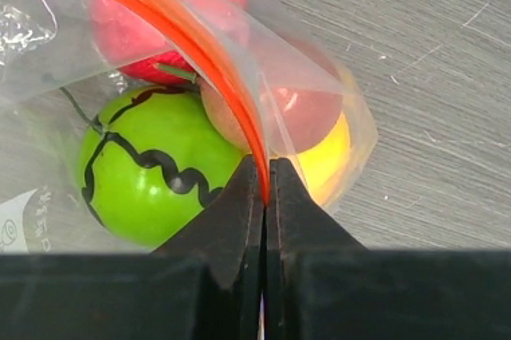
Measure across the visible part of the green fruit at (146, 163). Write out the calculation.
Actual size ≈ 7.3 cm
Edge pixels: (91, 212), (206, 112)
Size in pixels = sqrt((206 - 91)^2 + (212 - 112)^2) = 152 px
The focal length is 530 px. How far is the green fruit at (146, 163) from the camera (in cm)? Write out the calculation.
Depth = focal length * actual size / size in pixels = 530 * 7.3 / 152 = 25.5 cm
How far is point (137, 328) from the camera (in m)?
0.032
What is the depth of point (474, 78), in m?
0.379
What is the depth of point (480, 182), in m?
0.382
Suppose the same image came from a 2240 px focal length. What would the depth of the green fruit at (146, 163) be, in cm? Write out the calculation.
Depth = focal length * actual size / size in pixels = 2240 * 7.3 / 152 = 107.6 cm
